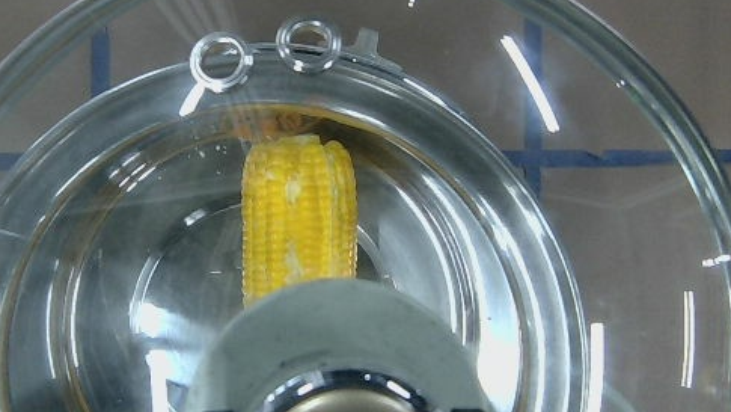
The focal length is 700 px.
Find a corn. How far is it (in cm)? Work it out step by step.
Position in the image: (297, 180)
Edges: (243, 219), (356, 219)
Span in pixels = 356 - 243 = 113 px
True span ≈ 4.9 cm
Depth = focal length · true span / span in pixels = 700 · 4.9 / 113 = 30.4 cm
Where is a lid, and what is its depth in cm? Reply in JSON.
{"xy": [103, 215], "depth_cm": 28.0}
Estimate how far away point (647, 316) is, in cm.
39.9
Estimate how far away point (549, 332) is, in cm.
26.2
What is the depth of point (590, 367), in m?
0.257
